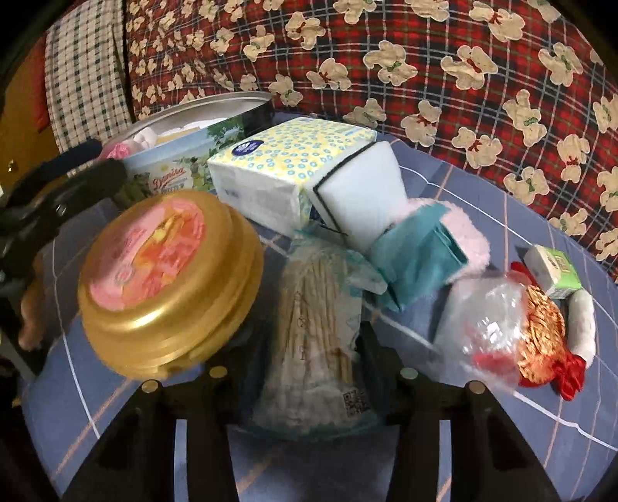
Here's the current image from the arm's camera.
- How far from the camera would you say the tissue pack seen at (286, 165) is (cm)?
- 14.2 cm
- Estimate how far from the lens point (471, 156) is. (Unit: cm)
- 26.4 cm
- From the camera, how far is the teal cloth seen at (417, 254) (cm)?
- 11.4 cm
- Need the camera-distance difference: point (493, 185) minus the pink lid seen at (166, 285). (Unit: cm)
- 17.2 cm
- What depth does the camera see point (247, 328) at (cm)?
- 12.8 cm
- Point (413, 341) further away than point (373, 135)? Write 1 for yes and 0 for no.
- 0
